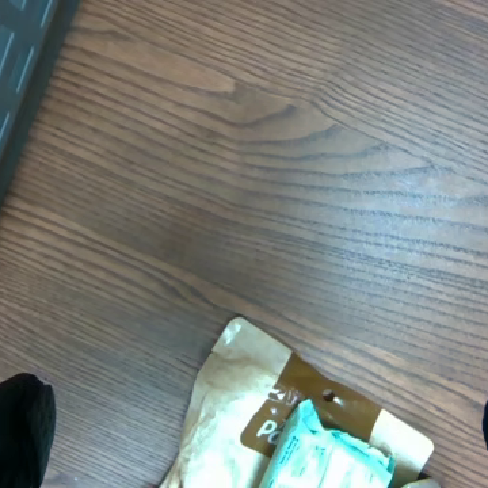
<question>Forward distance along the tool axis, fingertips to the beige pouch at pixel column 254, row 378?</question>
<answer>0.134 m ahead.</answer>
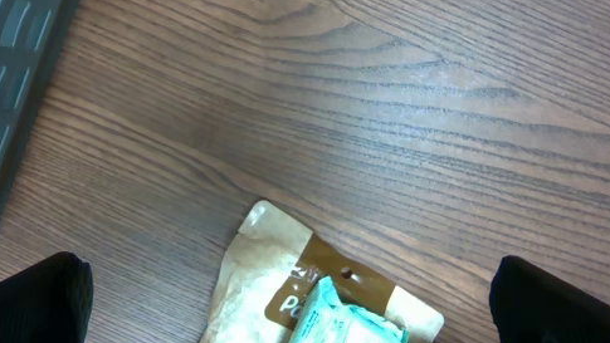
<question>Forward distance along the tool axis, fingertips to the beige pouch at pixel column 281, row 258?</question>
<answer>0.133 m ahead.</answer>
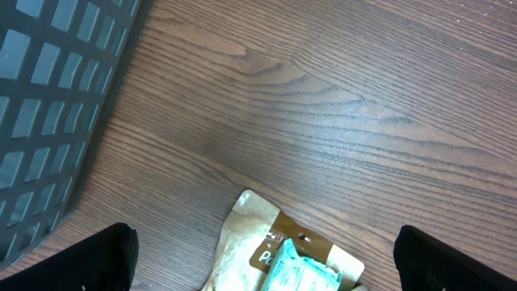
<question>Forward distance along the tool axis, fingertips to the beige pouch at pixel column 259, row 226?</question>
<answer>0.133 m ahead.</answer>
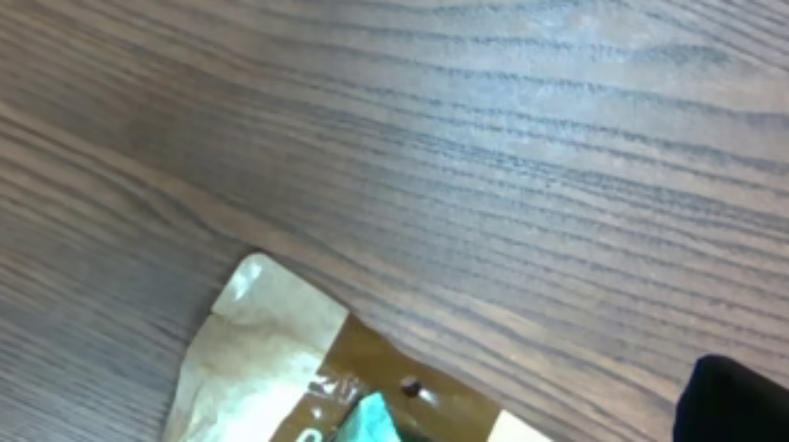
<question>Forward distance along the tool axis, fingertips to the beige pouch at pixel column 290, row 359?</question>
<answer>0.133 m ahead.</answer>
